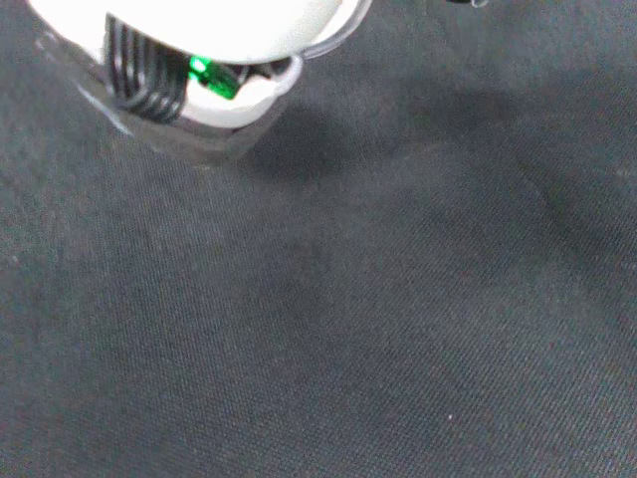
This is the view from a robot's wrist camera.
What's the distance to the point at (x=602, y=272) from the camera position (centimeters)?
13.8 centimeters
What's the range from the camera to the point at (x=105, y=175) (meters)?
0.147 meters
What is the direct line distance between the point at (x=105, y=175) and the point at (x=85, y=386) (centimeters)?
5.2 centimeters
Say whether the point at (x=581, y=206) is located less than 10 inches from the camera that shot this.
Yes
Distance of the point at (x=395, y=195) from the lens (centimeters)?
14.7 centimeters
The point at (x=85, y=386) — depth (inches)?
4.7 inches
